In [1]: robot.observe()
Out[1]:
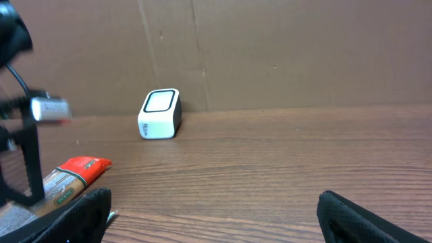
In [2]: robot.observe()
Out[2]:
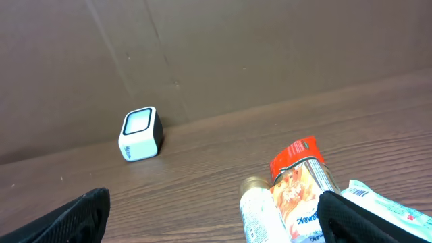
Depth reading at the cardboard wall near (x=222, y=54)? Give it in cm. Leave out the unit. 58.1
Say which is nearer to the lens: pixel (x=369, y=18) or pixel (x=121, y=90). pixel (x=369, y=18)
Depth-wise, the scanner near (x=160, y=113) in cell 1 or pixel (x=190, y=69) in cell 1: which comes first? scanner near (x=160, y=113) in cell 1
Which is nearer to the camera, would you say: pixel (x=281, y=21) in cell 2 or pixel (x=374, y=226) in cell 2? pixel (x=374, y=226) in cell 2
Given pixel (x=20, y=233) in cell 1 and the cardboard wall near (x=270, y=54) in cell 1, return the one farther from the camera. cardboard wall near (x=270, y=54) in cell 1
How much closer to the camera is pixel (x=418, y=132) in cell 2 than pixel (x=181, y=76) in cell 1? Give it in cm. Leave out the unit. 27.8
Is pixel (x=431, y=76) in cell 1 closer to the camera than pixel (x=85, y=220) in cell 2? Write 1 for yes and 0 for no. 0
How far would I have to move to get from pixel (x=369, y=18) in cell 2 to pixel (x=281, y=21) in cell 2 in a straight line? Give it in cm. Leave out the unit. 20.9
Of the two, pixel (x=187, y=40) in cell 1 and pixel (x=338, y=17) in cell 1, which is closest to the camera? pixel (x=338, y=17) in cell 1
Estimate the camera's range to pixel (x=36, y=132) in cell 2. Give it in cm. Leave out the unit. 73.4
